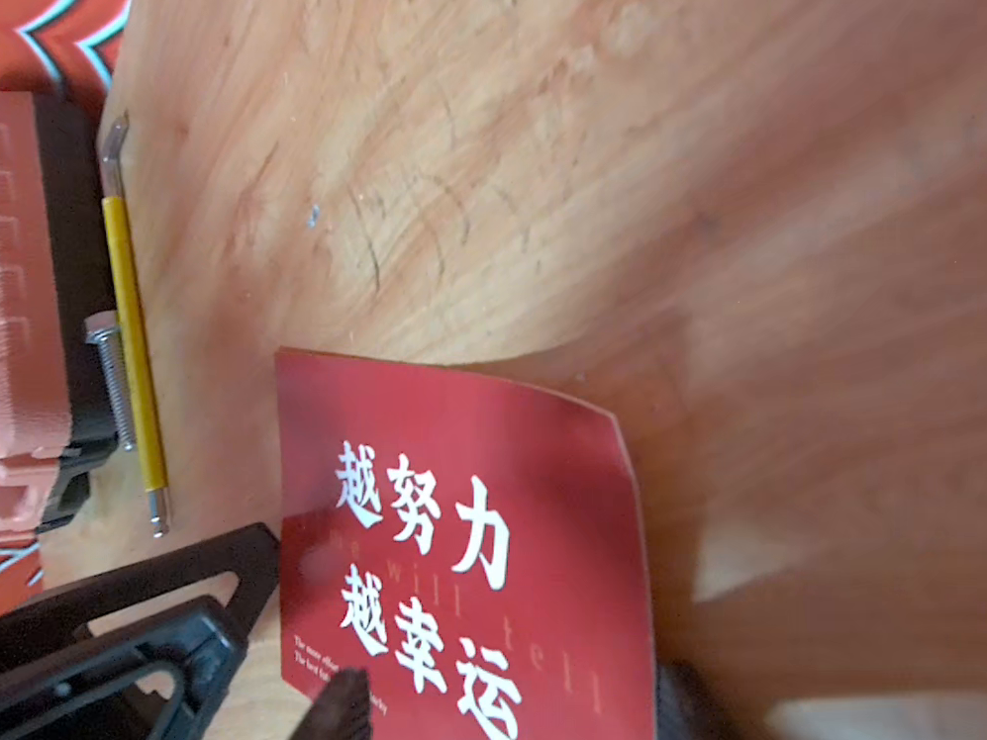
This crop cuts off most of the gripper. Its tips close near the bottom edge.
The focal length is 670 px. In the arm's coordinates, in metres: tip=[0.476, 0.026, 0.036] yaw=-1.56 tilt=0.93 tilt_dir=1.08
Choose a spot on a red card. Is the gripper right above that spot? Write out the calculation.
Red card: at (464, 560)
Going straight down, the gripper lands at: (601, 665)
Offset right in the picture ~ -0.037 m
Offset up in the picture ~ 0.004 m
Picture right, in the arm's axes = (cos(yaw), sin(yaw)) = (cos(-1.56), sin(-1.56)) = (0.011, -1.000)
Picture up, in the arm's axes = (-sin(yaw), cos(yaw)) = (1.000, 0.011)
Move = offset right * picture right + offset up * picture up = -0.037 * (0.011, -1.000) + 0.004 * (1.000, 0.011) = (0.004, 0.037) m
New position = tip + move = (0.476, 0.026) + (0.004, 0.037) = (0.480, 0.063) m
Distance to move = sqrt(0.004**2 + 0.037**2) = 0.037 m
Lined up (within 0.02 m)? 0.037 >= 0.02, so no
